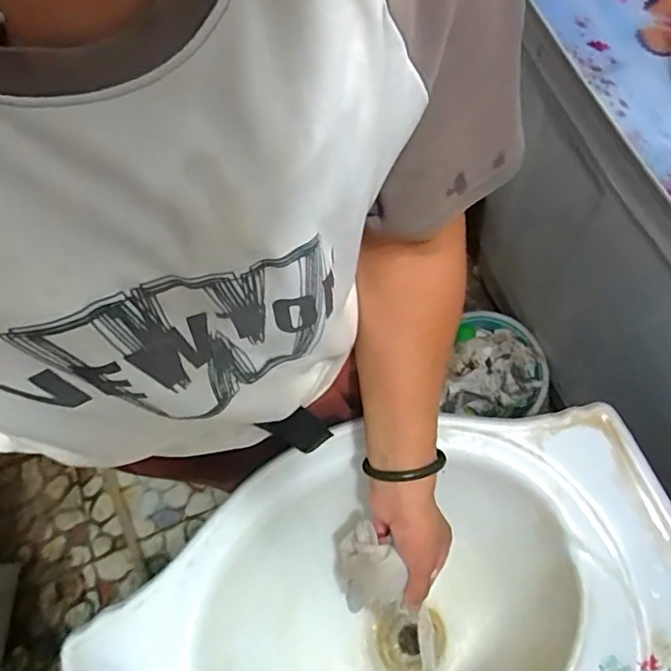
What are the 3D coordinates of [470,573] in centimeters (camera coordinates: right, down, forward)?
(17.7, 30.0, 69.4)

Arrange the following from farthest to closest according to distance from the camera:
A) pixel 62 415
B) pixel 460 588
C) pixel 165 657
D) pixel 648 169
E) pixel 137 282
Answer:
1. pixel 460 588
2. pixel 165 657
3. pixel 648 169
4. pixel 62 415
5. pixel 137 282

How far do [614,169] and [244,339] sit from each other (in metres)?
0.503

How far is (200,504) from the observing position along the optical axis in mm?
1444

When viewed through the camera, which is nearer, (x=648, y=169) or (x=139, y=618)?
(x=648, y=169)

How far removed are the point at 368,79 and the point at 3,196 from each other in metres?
0.134

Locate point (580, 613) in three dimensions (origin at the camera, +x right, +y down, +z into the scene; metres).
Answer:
(0.242, 0.270, 0.520)

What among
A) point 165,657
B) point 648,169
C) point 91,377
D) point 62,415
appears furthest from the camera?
point 165,657

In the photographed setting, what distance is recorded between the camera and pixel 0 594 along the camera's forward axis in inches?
55.64

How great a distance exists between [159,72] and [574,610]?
0.579 metres

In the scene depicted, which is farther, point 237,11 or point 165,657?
point 165,657

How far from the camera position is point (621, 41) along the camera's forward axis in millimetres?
565

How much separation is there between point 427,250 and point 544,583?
1.375 feet

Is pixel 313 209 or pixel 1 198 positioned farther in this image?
pixel 313 209

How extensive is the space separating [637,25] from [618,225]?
0.749 feet

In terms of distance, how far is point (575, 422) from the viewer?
22.34 inches

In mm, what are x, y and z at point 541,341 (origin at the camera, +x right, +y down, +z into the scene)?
(437, 9, 1095)

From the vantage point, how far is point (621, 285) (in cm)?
68.9

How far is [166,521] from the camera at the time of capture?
144.2cm

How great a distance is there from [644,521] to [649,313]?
10.48 inches

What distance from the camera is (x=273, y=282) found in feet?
0.818

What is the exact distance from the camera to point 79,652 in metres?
0.570

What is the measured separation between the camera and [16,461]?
1.642m
